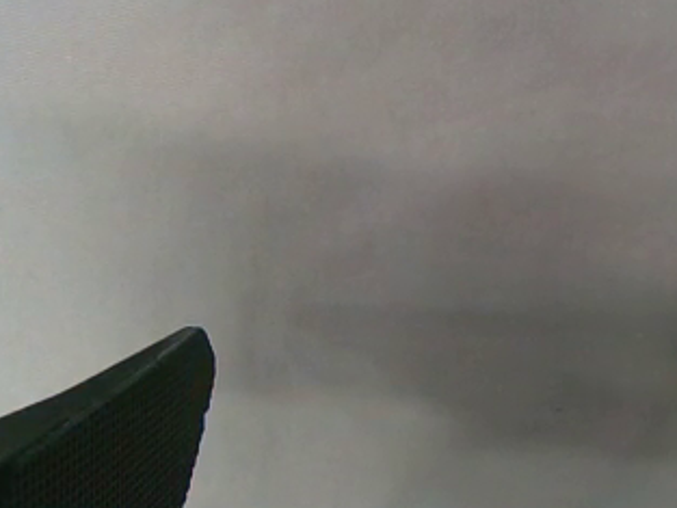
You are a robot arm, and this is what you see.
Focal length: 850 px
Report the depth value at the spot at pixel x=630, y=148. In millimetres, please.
About 139 millimetres from the camera.
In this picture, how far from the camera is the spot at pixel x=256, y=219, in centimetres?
16.5 centimetres.
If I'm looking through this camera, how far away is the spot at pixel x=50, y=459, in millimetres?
Its depth is about 97 millimetres.
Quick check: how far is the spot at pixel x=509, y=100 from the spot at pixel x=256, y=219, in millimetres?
About 53 millimetres apart.
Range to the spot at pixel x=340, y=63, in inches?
The camera is 5.9 inches from the spot at pixel x=340, y=63.
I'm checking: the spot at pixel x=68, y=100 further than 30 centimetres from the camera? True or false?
False
